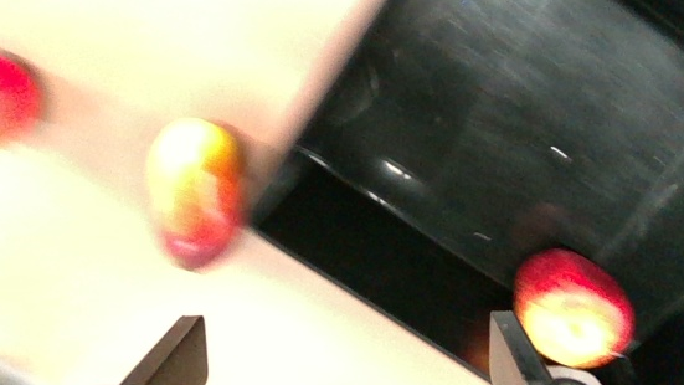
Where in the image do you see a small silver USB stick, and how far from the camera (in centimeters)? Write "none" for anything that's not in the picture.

none

